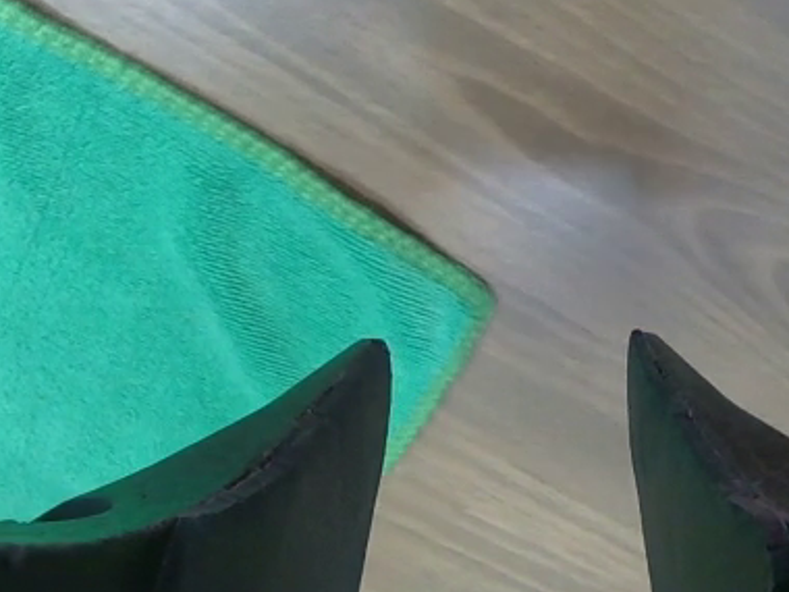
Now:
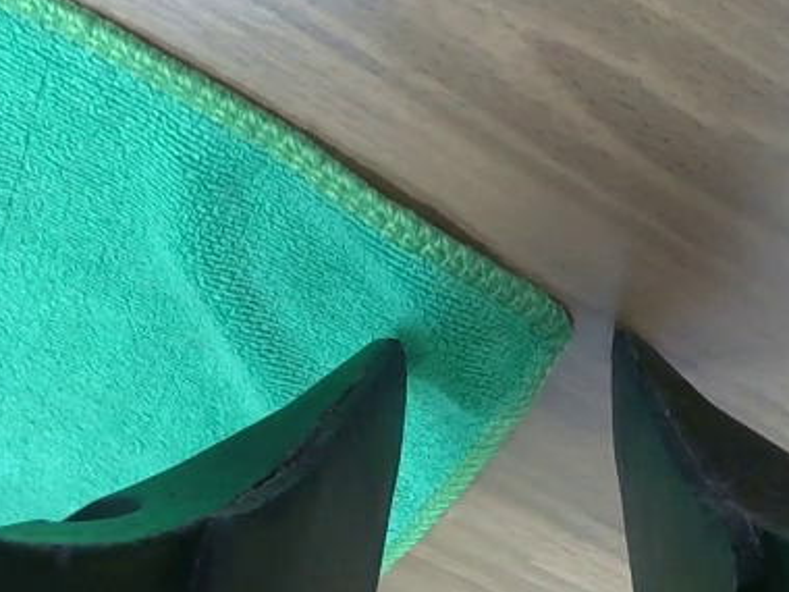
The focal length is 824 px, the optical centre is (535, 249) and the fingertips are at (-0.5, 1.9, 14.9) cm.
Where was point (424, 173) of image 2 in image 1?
[377, 179]
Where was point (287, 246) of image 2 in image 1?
[269, 238]
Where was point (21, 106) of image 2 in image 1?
[63, 129]
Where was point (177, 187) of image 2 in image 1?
[185, 191]
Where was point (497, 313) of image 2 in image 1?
[435, 289]
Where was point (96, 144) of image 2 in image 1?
[121, 158]
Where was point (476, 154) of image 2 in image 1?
[416, 165]
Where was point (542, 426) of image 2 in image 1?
[471, 386]
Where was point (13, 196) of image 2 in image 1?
[48, 201]
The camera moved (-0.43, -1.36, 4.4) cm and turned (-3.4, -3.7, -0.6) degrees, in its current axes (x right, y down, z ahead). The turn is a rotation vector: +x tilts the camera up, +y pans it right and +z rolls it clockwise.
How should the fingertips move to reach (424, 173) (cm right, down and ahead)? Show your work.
Match in image 1: (377, 179)
Lens distortion: small
With the camera's turn undone = (377, 179) rotated by (3.4, 3.7, 0.6) degrees = (432, 129)
Shift in y = 129 - 173 = -44 px
Pixels from centre = 129 - 249 = -120 px
Depth = (focal length × move down - pixels from centre × move ahead) / shift = (824 × (-1.36) - (-120) × 4.4) / (-44) = (-1120.64 - (-528)) / (-44) = -592.64 / (-44) = 13.5 cm
Right of the camera = (x - centre x) × depth / focal length = (424 - 535) × 13.5 / 824 = -1.8 cm
Down from the camera = (y - centre y) × depth / focal length = (173 - 249) × 13.5 / 824 = -1.2 cm
Offset = (right, down, depth) - fingertips = (-1.8, -1.2, 13.5) - (-0.5, 1.9, 14.9) = (-1.3, -3.1, -1.4) cm
Is that point where the fingertips would close? no
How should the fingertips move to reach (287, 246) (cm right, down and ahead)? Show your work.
Match in image 1: (269, 238)
Lens distortion: small
With the camera's turn undone = (269, 238) rotated by (3.4, 3.7, 0.6) degrees = (326, 187)
Shift in y = 187 - 246 = -59 px
Pixels from centre = 187 - 249 = -62 px
Depth = (focal length × move down - pixels from centre × move ahead) / shift = (824 × (-1.36) - (-62) × 4.4) / (-59) = (-1120.64 - (-272.8)) / (-59) = -847.84 / (-59) = 14.4 cm
Right of the camera = (x - centre x) × depth / focal length = (287 - 535) × 14.4 / 824 = -4.3 cm
Down from the camera = (y - centre y) × depth / focal length = (246 - 249) × 14.4 / 824 = -0.1 cm
Offset = (right, down, depth) - fingertips = (-4.3, -0.1, 14.4) - (-0.5, 1.9, 14.9) = (-3.8, -2.0, -0.5) cm
Is that point where the fingertips would close? maybe
